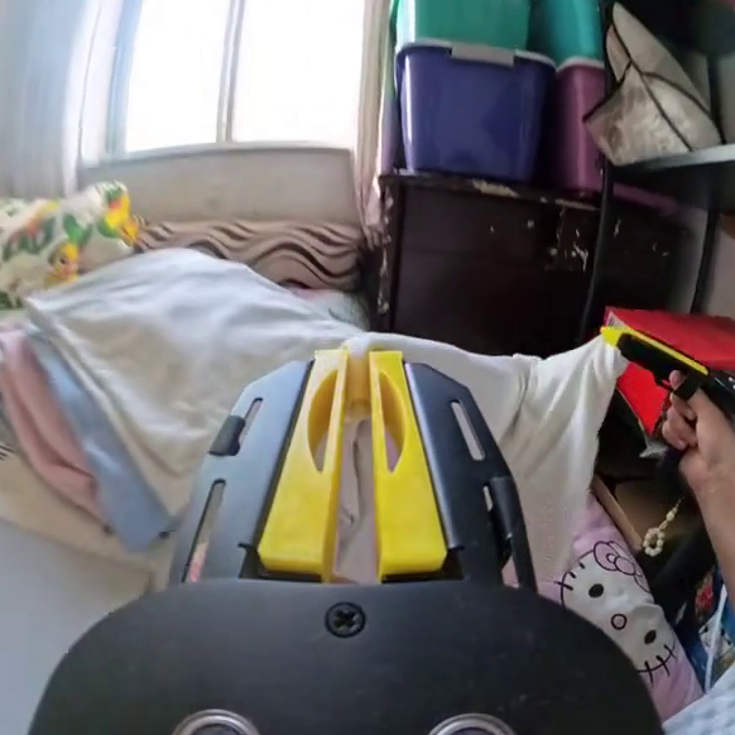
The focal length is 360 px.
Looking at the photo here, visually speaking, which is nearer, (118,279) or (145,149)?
(118,279)

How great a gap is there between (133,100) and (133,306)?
1.935 meters

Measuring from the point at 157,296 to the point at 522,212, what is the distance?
758 mm

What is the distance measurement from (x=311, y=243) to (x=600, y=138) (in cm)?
85.4

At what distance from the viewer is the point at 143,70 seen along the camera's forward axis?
47.75 inches

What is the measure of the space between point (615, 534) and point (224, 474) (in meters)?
0.581

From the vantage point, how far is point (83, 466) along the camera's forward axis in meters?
0.256

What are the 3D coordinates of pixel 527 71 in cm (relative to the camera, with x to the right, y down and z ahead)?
(37.9, -67.2, 58.9)

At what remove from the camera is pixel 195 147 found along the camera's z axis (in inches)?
49.13

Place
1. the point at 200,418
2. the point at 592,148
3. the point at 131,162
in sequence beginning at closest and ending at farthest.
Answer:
1. the point at 200,418
2. the point at 592,148
3. the point at 131,162

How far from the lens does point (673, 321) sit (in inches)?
20.23

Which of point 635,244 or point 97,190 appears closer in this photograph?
point 635,244

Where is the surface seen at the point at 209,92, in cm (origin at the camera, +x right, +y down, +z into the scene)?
(-76.1, -131.2, 127.4)

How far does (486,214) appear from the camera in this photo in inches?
29.04

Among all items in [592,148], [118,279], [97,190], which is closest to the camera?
[118,279]

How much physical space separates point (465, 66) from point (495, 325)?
0.633 meters

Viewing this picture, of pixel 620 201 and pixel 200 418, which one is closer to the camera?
pixel 200 418

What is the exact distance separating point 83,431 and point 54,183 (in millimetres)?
1862

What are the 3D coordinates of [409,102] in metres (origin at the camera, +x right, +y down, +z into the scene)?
(0.108, -0.630, 0.700)

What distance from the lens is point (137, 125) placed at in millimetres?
1339

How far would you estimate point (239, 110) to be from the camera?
1311 millimetres

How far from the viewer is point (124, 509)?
21.4cm

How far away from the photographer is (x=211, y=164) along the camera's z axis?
127.5cm
